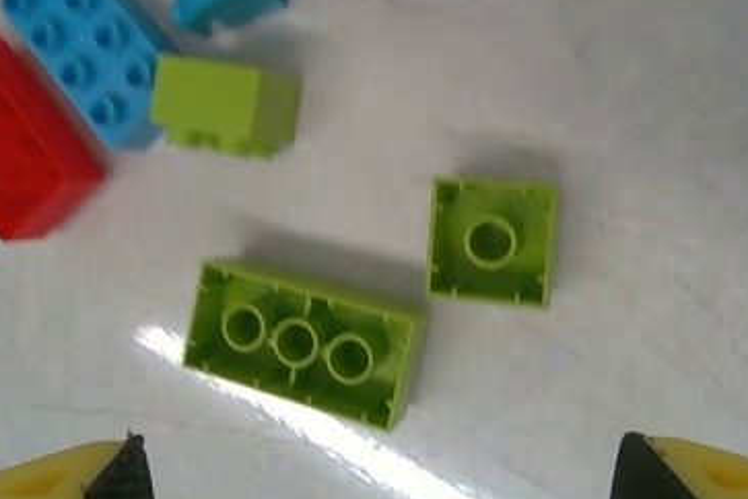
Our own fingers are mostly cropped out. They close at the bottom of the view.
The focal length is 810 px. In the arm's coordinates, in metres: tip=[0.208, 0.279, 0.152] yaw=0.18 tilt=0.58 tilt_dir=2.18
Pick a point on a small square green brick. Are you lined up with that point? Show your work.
Small square green brick: pixel (493, 240)
Where the gripper would land: (507, 331)
Offset right in the image ≈ -0.002 m
Offset up in the image ≈ 0.026 m
Image right, in the arm's axes = (cos(yaw), sin(yaw)) = (cos(0.18), sin(0.18)) = (0.984, 0.179)
Image up, in the arm's axes = (-sin(yaw), cos(yaw)) = (-0.179, 0.984)
Move = offset right × image right + offset up × image up = -0.002 × (0.984, 0.179) + 0.026 × (-0.179, 0.984) = (-0.007, 0.025) m
Target = tip + move = (0.208, 0.279) + (-0.007, 0.025) = (0.201, 0.304) m
Distance to move = √((-0.007)² + 0.025²) = 0.026 m
Lined up (within 0.02 m)? 0.026 ≥ 0.02, so no
